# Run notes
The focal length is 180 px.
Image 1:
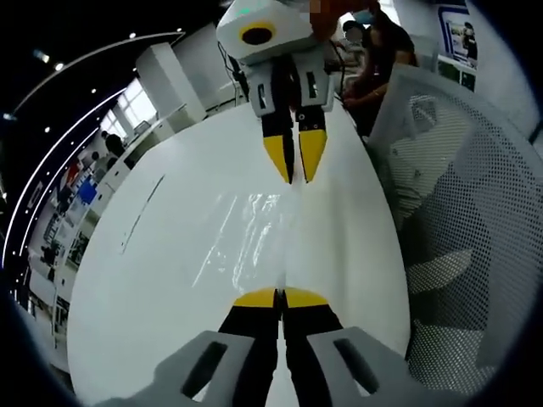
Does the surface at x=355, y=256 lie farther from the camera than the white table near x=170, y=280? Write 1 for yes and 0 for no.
0
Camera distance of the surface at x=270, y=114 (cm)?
15.3
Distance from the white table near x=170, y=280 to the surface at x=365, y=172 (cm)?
35.6
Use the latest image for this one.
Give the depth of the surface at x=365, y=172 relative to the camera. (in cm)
25.0
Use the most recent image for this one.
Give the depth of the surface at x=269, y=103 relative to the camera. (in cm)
14.9
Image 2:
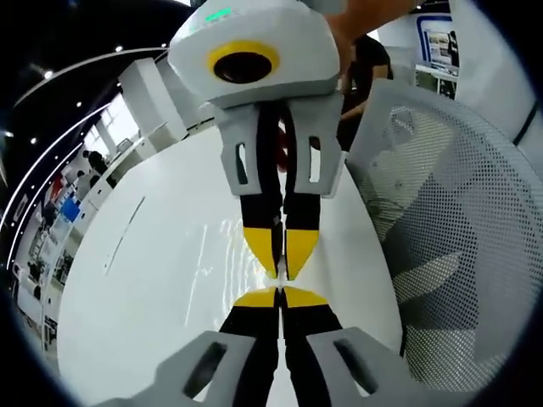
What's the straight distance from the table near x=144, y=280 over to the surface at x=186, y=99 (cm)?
463.7
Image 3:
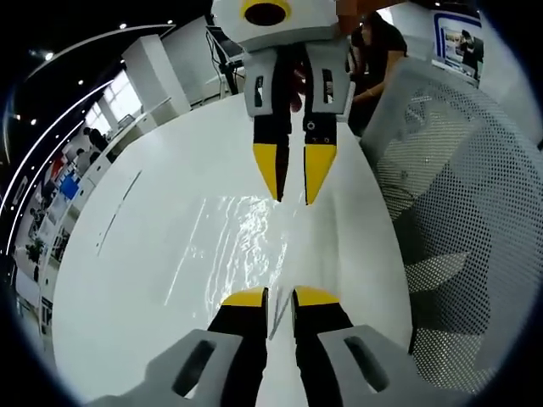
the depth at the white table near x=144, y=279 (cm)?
19.5
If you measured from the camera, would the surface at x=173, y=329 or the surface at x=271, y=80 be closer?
surface at x=271, y=80
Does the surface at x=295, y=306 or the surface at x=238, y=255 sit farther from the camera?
surface at x=238, y=255
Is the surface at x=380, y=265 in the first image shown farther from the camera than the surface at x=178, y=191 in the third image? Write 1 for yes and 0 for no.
0
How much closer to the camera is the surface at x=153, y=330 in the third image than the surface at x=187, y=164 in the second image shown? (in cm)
37.5
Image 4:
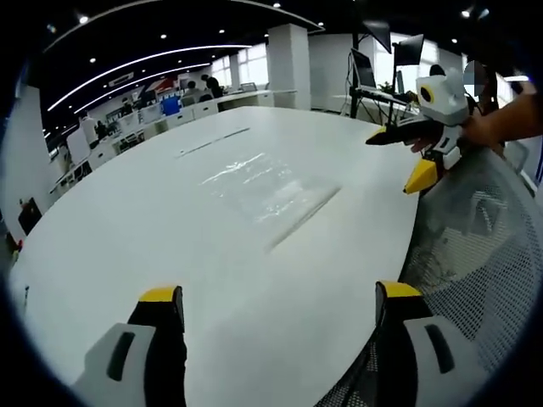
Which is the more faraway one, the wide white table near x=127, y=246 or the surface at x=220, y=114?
surface at x=220, y=114
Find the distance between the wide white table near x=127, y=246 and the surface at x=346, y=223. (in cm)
33.9
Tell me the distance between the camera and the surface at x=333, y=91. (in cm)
361.3
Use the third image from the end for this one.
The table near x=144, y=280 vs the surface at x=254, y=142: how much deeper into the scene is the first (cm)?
13.2
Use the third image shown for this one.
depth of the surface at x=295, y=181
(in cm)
24.3
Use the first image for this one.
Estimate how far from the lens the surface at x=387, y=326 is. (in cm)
11.8
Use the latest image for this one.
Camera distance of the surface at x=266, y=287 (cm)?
16.8
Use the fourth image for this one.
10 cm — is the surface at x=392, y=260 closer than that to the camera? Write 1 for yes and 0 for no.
0
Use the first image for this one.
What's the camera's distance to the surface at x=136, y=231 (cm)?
36.9
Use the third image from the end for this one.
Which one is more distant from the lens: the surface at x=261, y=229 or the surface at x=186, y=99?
surface at x=186, y=99
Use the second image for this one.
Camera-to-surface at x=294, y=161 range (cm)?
10.8
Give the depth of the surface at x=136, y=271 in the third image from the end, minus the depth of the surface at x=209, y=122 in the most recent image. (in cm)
-58.2
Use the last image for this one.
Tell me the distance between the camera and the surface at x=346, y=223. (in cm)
23.1
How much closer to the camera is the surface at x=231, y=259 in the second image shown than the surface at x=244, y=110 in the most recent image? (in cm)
79.1
